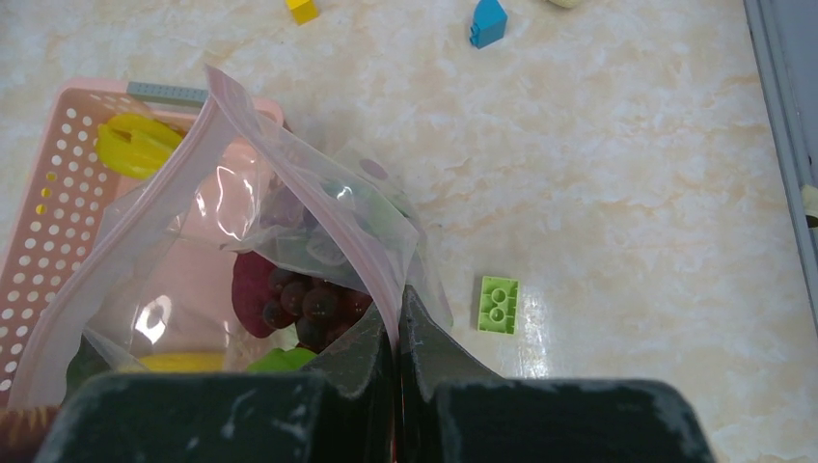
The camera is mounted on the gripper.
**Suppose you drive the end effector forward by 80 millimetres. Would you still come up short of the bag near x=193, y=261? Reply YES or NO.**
YES

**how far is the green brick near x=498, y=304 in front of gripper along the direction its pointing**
108 millimetres

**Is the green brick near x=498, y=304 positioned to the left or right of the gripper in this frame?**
right

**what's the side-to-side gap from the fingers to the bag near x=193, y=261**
202 millimetres left

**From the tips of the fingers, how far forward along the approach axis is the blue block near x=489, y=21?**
326 millimetres

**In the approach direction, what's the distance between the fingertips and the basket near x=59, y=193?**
185 millimetres

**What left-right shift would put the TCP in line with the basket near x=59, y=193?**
307 millimetres left

